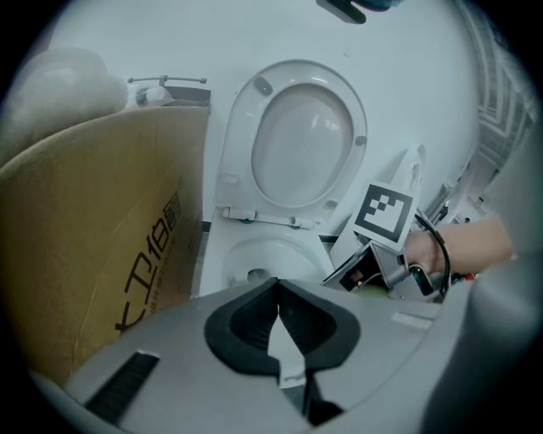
What's the distance from my viewpoint to the surface at (331, 241), in cm?
Answer: 104.1 cm.
Would the surface at (219, 111) be farther from the viewpoint than the surface at (359, 225)?
Answer: Yes.
Is the surface at (269, 216) further away from the camera than the surface at (158, 223)?
Answer: Yes.
What's the straight distance from the surface at (231, 265) over to the surface at (331, 241), in cm?
Answer: 93.1 cm.
Tell me whether the surface at (188, 264) is closer to the camera than the surface at (231, 265).
Answer: No.
In three-dimensional space, how far apart are the surface at (219, 111) and the surface at (359, 225), in cm?
Answer: 52.9 cm.
What's the distance between the surface at (158, 223) and the surface at (188, 264), in cm?
Answer: 30.2 cm.
